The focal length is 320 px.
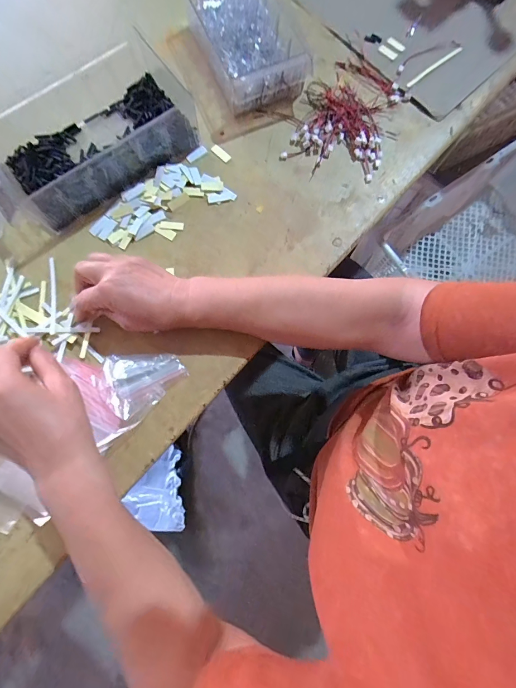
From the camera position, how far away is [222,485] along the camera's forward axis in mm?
1032

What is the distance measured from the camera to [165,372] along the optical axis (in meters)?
0.363

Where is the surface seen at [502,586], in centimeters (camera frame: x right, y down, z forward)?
(11.9, 11.8, 15.9)

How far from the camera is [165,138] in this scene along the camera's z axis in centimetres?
39.5

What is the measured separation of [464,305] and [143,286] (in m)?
0.298

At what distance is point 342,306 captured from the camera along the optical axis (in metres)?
0.327

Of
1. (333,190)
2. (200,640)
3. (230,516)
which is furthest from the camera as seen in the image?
(230,516)

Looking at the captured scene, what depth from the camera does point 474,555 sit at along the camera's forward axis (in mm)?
176

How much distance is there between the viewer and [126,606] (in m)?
0.249

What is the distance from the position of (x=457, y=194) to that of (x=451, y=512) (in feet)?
2.428

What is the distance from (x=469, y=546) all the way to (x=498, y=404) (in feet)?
0.325

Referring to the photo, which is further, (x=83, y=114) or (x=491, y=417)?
(x=83, y=114)

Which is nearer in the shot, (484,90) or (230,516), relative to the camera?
(484,90)

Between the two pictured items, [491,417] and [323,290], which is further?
[323,290]

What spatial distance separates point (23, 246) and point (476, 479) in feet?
1.650

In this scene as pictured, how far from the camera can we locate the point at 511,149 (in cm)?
73.1

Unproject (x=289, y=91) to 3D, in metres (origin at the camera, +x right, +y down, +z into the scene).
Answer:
(0.041, -0.328, 0.418)

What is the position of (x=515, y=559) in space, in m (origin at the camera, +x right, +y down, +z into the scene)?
(0.127, 0.106, 0.160)

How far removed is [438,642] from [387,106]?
1.768ft

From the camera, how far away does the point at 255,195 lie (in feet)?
1.335

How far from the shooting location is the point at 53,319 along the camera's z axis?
36.6 cm

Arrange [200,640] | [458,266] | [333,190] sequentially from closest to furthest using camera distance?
[200,640] < [333,190] < [458,266]

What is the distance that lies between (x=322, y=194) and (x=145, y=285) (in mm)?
247
